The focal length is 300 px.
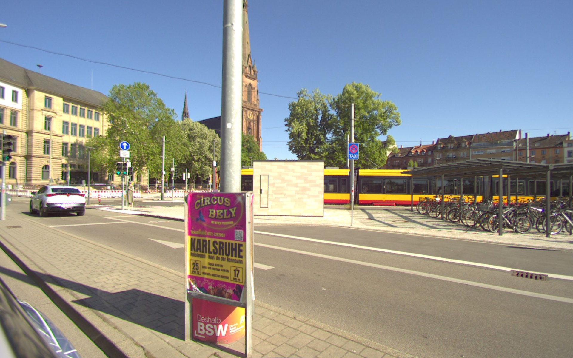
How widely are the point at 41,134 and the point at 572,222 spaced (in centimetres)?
7313

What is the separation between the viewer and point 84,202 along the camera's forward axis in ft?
48.7

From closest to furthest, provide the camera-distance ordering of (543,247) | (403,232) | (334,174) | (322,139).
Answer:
1. (543,247)
2. (403,232)
3. (334,174)
4. (322,139)

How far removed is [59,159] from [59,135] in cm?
469

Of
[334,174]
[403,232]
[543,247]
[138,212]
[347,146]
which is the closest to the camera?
[543,247]

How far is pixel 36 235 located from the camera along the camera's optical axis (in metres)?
8.38

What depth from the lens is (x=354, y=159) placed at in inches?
462

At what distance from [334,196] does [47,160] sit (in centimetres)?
5933

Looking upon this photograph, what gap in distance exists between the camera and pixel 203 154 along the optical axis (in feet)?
214

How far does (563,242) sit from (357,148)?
267 inches

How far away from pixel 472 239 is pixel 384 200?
57.6 feet

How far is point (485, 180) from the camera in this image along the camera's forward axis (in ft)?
83.2

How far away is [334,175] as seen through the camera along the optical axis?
2649 cm

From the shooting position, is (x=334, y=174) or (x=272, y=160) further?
(x=334, y=174)

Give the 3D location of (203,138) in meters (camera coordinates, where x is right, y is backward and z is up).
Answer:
(-17.10, -64.98, 8.41)

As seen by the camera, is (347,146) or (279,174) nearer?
(279,174)

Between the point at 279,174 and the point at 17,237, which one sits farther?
the point at 279,174

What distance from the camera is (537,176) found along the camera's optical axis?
16.2 metres

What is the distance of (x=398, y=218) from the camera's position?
614 inches

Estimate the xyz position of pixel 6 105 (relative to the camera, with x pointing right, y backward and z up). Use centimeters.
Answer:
(-4845, -5241, 1247)

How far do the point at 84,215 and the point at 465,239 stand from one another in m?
16.8

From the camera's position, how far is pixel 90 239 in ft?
27.5

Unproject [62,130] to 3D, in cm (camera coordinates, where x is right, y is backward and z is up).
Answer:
(-4495, -6099, 954)
